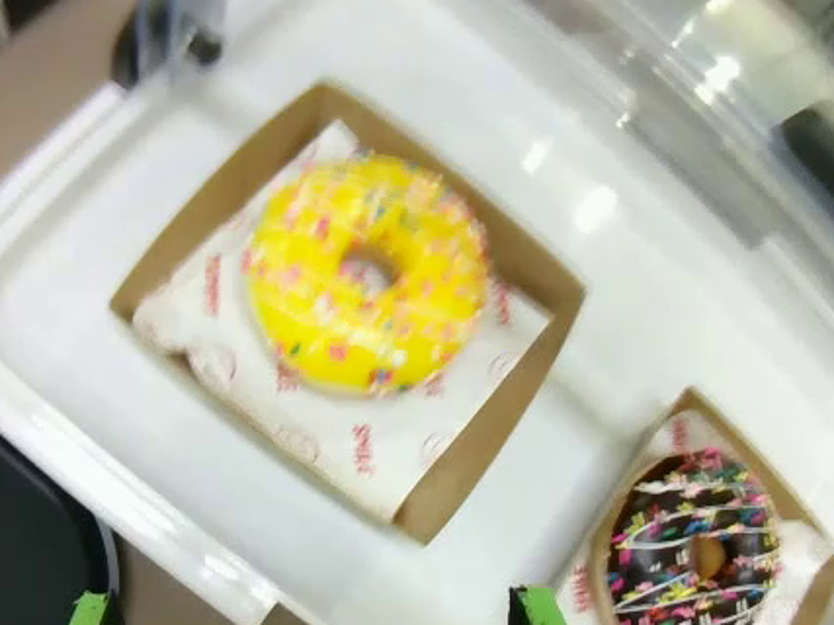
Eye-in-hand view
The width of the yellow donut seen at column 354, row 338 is 9.0 cm.
